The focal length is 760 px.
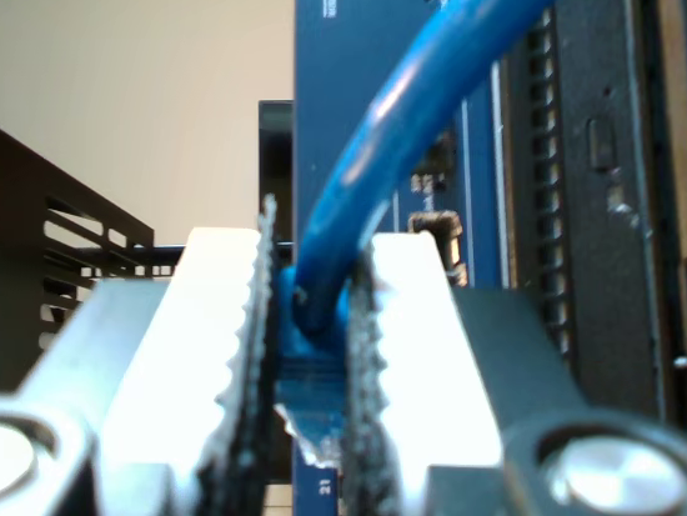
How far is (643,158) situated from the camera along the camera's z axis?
0.175 m

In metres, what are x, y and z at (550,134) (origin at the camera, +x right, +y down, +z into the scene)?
(0.048, -0.029, 0.178)

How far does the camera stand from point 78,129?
13.145 ft

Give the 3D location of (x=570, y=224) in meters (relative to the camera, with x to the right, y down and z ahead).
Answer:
(0.051, -0.008, 0.173)

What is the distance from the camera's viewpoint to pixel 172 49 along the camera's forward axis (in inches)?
165.92

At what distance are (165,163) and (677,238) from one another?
3872mm

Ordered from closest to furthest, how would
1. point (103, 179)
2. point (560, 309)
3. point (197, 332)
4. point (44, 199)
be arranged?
point (197, 332), point (560, 309), point (44, 199), point (103, 179)

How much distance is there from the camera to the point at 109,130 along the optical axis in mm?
3992

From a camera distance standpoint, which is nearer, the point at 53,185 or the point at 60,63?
the point at 53,185

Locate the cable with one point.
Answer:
(424, 109)

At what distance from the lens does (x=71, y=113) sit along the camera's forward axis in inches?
159.78

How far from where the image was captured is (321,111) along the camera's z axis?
0.194m

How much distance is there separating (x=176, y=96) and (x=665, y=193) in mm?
4092

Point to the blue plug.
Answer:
(305,399)

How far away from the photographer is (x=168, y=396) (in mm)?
72

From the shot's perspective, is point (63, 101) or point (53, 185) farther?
point (63, 101)

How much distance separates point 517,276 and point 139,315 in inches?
4.20

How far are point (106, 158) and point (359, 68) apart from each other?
394.8 centimetres

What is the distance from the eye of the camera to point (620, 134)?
0.176m
